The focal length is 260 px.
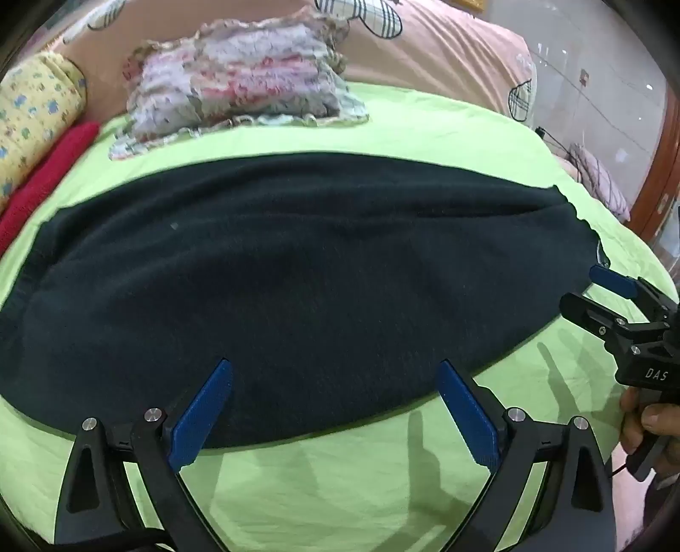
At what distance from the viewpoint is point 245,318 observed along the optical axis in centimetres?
15.3

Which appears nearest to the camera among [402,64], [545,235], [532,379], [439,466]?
[439,466]

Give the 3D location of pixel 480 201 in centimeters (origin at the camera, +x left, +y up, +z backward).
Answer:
(-14.8, 8.5, -22.7)

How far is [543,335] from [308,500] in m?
0.203

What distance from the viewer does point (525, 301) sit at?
0.561 feet

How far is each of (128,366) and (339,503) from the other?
15.0 cm

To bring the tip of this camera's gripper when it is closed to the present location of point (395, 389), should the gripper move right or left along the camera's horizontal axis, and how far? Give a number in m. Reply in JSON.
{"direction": "right", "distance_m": 0.034}

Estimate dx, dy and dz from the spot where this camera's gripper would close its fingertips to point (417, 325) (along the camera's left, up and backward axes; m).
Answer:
(-0.052, 0.010, -0.028)

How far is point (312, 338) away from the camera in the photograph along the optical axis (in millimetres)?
150

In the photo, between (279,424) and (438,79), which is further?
(438,79)

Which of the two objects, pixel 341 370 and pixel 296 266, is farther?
pixel 296 266

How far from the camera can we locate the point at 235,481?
0.102 m

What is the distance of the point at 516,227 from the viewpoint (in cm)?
21.9

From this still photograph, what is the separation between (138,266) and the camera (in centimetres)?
16.4

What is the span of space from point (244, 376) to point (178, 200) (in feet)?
0.577

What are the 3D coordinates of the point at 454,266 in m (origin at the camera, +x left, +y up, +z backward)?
(-0.090, 0.014, -0.181)

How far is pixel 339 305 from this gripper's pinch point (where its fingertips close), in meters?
0.039

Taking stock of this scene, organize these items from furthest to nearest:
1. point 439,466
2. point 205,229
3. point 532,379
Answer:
1. point 205,229
2. point 532,379
3. point 439,466

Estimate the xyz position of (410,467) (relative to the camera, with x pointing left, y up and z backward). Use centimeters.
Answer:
(-4.0, -9.6, -11.0)

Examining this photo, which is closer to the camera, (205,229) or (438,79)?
(205,229)

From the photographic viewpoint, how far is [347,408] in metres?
0.131

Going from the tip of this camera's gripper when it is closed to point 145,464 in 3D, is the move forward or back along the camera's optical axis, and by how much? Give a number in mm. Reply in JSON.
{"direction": "back", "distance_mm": 89}

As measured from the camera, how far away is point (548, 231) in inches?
8.66

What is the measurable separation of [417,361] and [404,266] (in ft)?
0.218

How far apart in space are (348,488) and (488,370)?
115 mm

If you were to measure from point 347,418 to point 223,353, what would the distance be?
79 mm

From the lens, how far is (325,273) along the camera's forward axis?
17.2 cm
